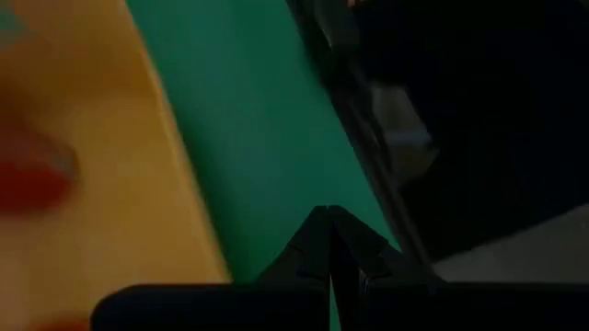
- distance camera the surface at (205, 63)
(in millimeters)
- ~271 mm
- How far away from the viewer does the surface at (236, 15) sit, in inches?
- ~11.2 in
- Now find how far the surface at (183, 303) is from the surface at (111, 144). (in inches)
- ~9.5 in
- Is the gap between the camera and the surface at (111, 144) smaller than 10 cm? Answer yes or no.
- No
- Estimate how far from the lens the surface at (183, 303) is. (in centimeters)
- ~3.5 cm
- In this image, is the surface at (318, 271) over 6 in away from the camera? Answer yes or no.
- No
